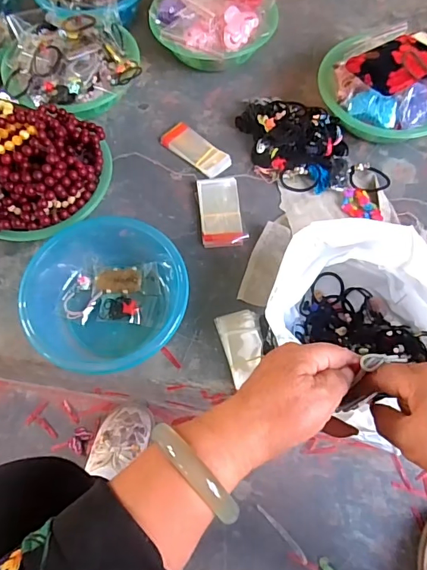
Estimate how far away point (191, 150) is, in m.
0.778
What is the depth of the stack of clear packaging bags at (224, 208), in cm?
72.6
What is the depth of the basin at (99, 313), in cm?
64.5
